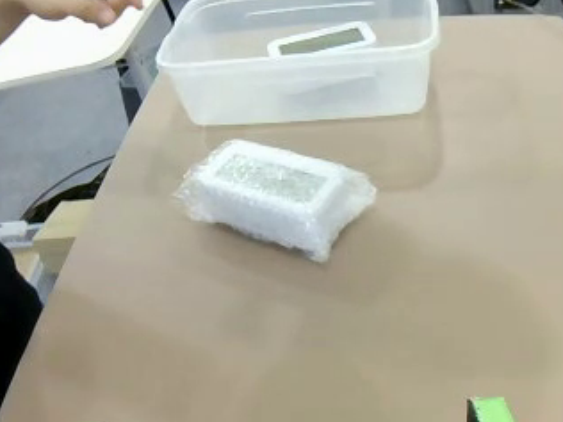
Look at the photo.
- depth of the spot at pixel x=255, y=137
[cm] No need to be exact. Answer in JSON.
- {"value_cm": 77}
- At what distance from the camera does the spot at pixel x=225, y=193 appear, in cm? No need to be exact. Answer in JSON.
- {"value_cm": 62}
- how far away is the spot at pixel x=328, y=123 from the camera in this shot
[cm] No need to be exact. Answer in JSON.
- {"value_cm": 76}
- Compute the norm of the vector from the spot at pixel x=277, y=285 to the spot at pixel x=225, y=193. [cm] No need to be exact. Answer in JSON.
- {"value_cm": 10}
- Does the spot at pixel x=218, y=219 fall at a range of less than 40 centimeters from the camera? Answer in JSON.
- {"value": false}
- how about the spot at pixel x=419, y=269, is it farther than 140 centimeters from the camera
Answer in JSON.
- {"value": false}
